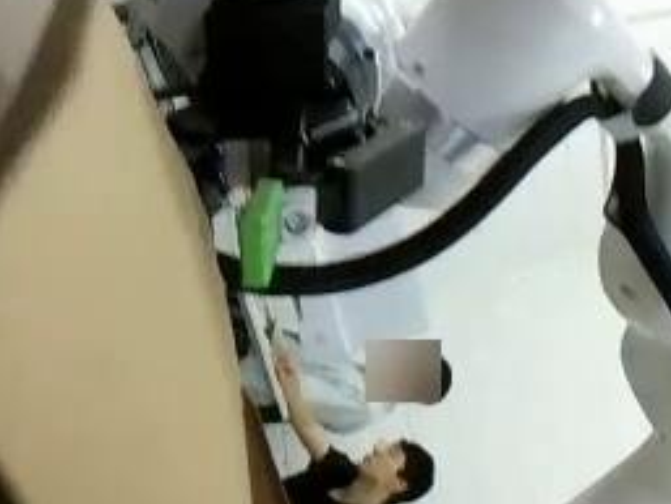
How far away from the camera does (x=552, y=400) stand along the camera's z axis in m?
3.619

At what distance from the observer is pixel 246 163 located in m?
0.367

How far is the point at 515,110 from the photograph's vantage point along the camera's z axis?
19.90 inches

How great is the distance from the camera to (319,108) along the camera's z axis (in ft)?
1.232

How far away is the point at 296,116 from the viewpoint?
0.373 meters

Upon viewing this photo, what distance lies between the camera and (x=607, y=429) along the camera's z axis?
3454 millimetres
